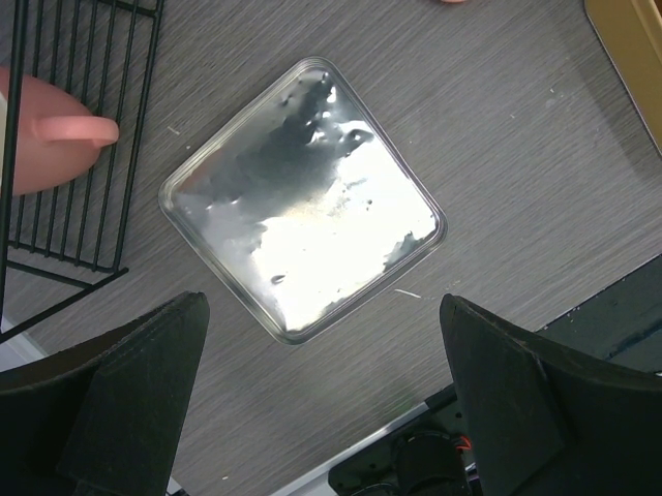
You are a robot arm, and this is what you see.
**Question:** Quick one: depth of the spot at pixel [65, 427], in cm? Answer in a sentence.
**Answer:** From the look of it, the spot at pixel [65, 427] is 6.9 centimeters from the camera.

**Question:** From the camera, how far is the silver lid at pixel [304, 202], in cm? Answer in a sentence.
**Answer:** The photo places the silver lid at pixel [304, 202] at a depth of 34.3 centimeters.

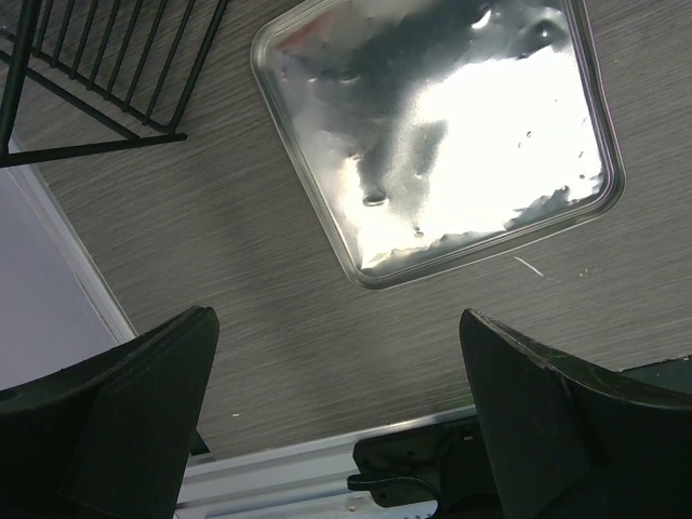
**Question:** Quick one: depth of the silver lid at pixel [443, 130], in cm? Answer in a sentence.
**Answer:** From the look of it, the silver lid at pixel [443, 130] is 26.6 centimeters from the camera.

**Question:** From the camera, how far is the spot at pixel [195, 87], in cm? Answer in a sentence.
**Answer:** The photo places the spot at pixel [195, 87] at a depth of 28.1 centimeters.

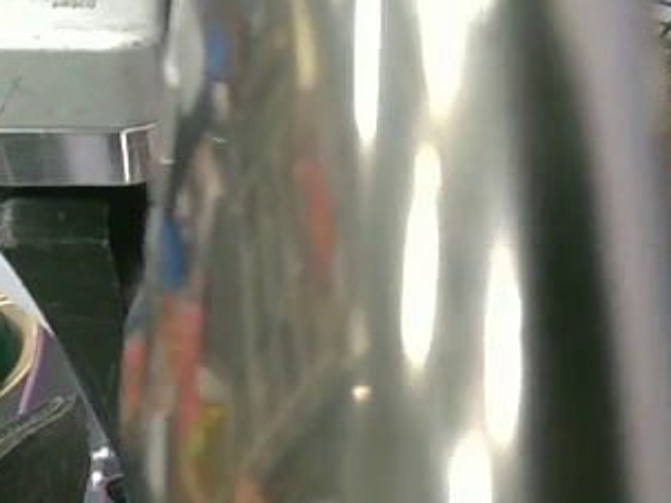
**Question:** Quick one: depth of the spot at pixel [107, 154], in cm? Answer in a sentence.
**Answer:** From the look of it, the spot at pixel [107, 154] is 12.8 centimeters from the camera.

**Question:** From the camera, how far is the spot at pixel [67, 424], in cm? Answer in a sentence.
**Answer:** The photo places the spot at pixel [67, 424] at a depth of 13.5 centimeters.

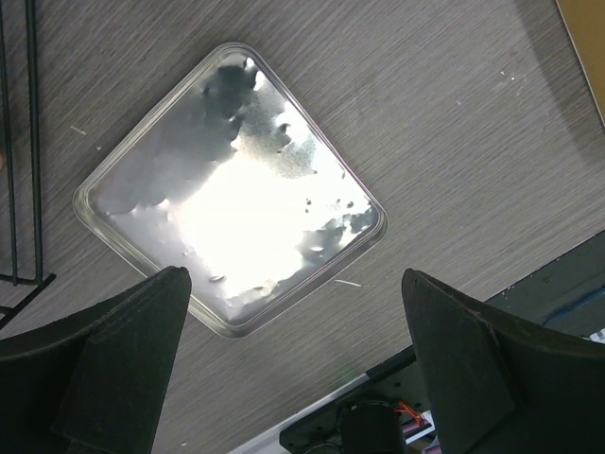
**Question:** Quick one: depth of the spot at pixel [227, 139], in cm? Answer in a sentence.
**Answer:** From the look of it, the spot at pixel [227, 139] is 27.1 centimeters from the camera.

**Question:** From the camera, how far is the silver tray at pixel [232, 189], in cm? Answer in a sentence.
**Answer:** The photo places the silver tray at pixel [232, 189] at a depth of 28.8 centimeters.

